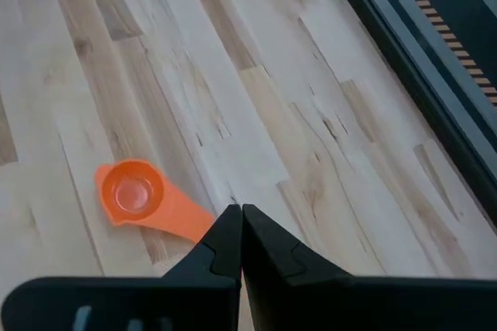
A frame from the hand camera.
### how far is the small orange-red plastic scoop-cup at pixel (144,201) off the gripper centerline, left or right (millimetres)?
Probably 79 millimetres to the left.

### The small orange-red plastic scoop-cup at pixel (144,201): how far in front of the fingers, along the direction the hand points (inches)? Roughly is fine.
Roughly 7 inches.

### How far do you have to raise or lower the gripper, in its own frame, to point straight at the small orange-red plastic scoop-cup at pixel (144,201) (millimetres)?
You'd move 80 millimetres down.

